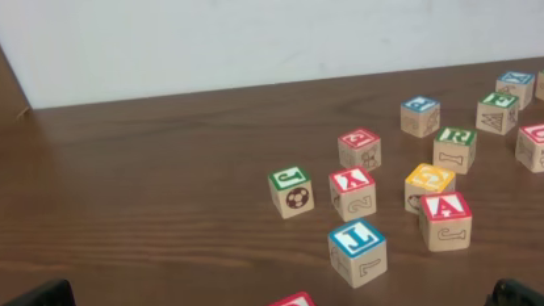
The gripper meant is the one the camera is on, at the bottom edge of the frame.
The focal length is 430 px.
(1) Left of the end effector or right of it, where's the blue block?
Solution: right
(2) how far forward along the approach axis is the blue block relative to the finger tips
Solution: about 6.1 in
